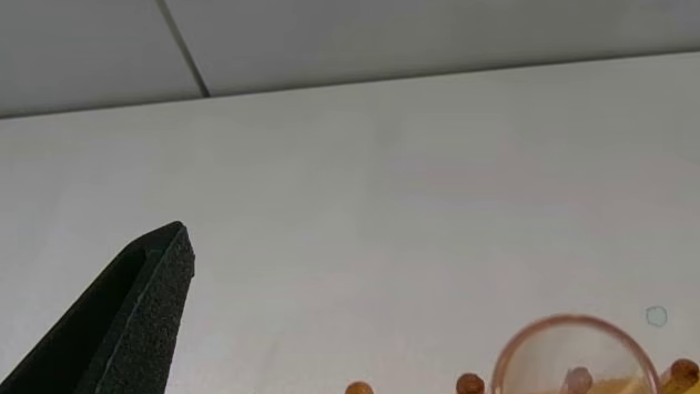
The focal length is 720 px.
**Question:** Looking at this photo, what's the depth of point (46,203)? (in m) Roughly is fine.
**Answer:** About 0.34 m.

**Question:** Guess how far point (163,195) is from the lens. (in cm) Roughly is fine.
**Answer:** About 33 cm.

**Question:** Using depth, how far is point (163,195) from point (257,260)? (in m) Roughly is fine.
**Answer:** About 0.06 m.

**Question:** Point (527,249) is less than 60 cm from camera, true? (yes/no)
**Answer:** Yes.

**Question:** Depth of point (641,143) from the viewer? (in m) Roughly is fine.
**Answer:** About 0.31 m.

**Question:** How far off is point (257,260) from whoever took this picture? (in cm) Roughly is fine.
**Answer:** About 31 cm.

